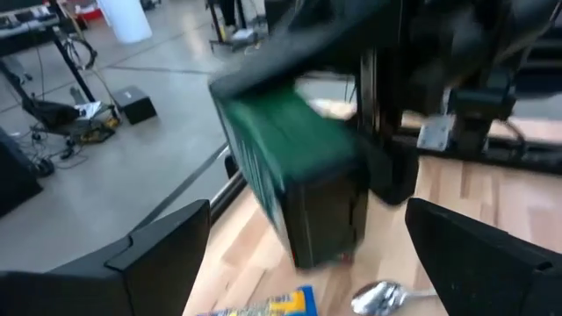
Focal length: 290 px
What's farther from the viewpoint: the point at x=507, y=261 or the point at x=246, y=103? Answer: The point at x=246, y=103.
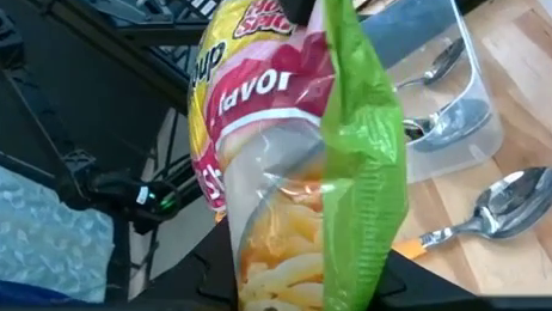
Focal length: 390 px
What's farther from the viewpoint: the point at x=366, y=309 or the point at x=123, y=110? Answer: The point at x=123, y=110.
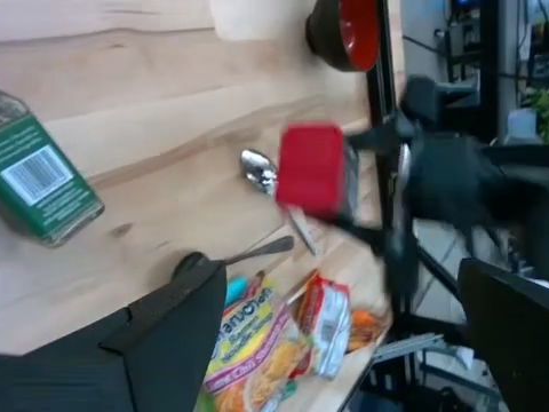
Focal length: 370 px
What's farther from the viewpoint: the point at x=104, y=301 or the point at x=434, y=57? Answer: The point at x=434, y=57.
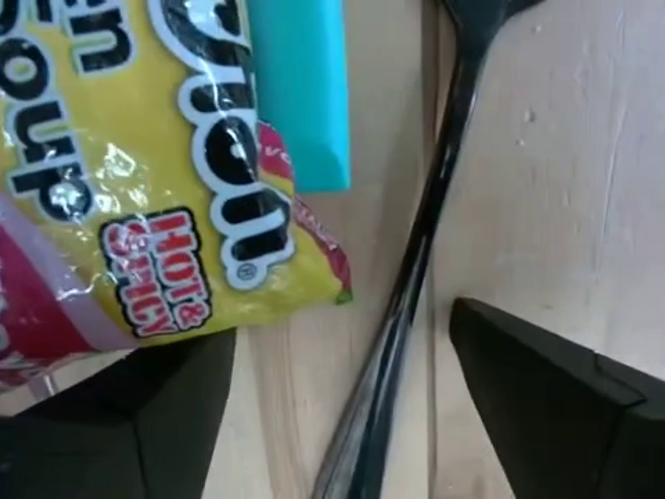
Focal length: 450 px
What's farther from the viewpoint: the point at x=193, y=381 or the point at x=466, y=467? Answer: The point at x=466, y=467.
